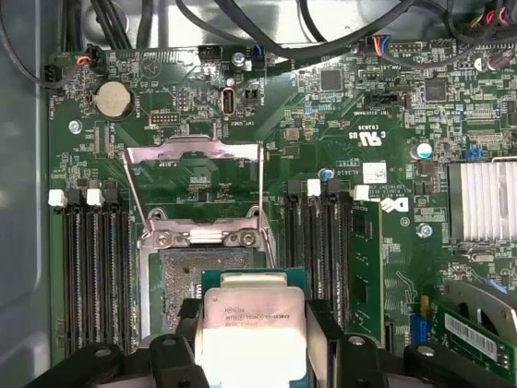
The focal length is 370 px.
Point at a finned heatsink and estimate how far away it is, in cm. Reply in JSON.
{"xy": [493, 199], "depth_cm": 19.4}
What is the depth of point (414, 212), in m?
0.202
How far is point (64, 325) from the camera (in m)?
0.204
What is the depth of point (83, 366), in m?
0.097
